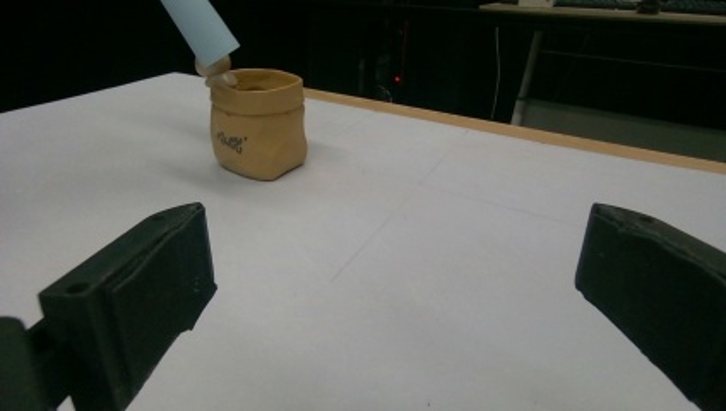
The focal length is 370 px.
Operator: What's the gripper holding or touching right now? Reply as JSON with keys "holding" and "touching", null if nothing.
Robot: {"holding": null, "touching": null}
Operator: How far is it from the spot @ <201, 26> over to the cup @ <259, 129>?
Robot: 0.08 metres.
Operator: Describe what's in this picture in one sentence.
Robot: Two dark gripper jaws are open over a white tabletop, with a tan sack-shaped container toward the back left and a light blue cylindrical object above it.
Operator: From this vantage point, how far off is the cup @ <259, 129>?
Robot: 0.29 metres.
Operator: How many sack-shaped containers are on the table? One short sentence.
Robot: There is one sack-shaped container on the table.
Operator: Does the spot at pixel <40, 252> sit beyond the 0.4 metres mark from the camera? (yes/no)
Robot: No.
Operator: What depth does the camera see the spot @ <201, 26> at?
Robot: 0.25 metres.
